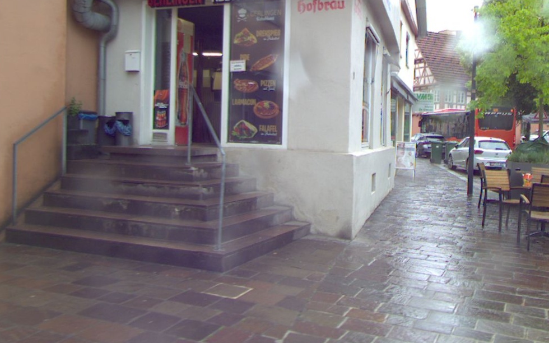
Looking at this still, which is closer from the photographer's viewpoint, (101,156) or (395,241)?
(395,241)

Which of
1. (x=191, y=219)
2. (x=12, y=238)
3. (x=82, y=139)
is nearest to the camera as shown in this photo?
(x=191, y=219)

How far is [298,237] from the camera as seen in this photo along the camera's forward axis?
24.1 ft

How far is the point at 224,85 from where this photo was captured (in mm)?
8049

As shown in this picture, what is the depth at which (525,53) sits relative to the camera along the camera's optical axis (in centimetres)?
1059

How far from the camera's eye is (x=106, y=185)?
7155 millimetres

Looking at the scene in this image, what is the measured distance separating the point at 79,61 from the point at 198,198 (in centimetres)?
359

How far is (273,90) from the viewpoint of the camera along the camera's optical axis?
7.78 m

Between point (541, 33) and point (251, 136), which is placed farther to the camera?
point (541, 33)

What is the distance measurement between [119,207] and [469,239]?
14.9ft

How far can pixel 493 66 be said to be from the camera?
1093cm

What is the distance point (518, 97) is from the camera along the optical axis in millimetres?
36768

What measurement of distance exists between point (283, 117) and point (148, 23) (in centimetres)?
281

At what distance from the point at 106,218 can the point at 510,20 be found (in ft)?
27.7

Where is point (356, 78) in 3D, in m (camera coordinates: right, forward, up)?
(1.24, 8.17, 1.34)

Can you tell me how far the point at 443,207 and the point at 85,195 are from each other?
647 centimetres

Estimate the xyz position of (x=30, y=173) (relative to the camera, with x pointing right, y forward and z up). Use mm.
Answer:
(-3172, 7467, -15)

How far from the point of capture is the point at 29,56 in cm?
726

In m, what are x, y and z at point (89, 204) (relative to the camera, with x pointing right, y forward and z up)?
(-2.24, 6.94, -0.38)

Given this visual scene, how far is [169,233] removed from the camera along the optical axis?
6.07 meters

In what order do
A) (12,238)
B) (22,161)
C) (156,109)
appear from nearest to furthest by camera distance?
(12,238), (22,161), (156,109)

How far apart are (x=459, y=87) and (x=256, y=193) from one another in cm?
4580

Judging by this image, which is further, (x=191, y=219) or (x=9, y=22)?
(x=9, y=22)
